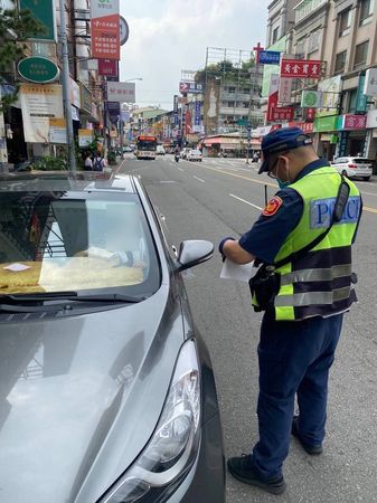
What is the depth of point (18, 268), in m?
2.416
